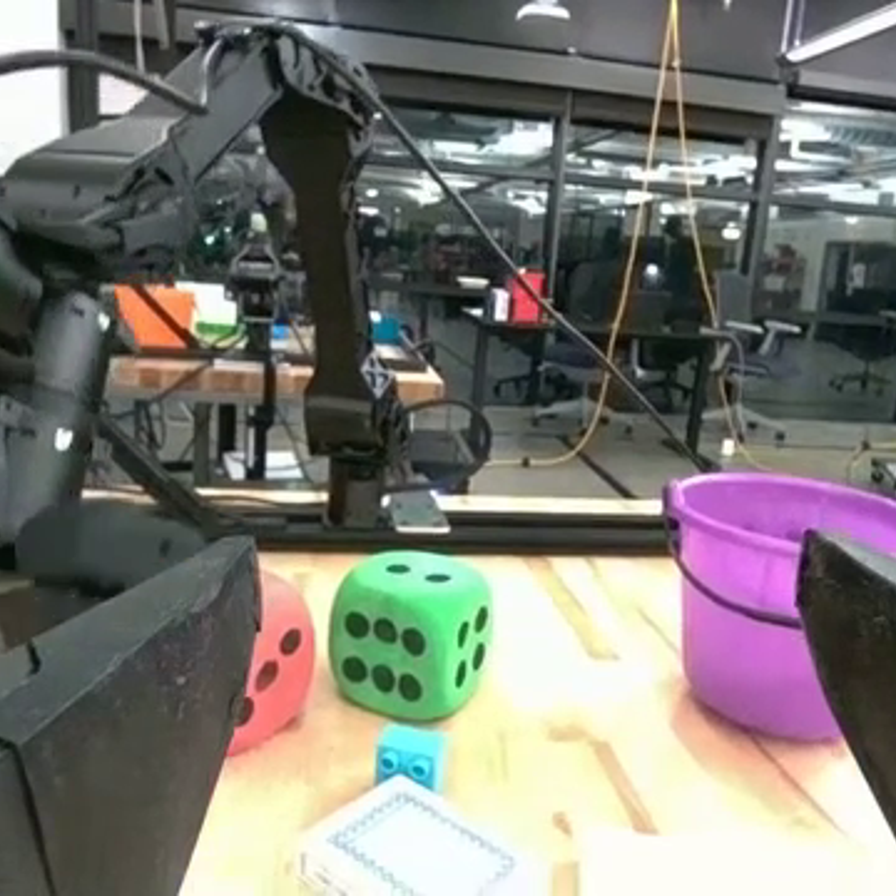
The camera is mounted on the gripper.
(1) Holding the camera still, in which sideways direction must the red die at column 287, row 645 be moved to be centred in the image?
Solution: right
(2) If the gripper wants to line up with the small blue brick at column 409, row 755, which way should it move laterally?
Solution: left
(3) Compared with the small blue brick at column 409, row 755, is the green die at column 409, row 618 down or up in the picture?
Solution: up
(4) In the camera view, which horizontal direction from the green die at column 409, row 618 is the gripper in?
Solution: right
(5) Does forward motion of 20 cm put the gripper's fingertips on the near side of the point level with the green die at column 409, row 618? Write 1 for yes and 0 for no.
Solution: 1
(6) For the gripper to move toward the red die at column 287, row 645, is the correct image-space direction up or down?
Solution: down
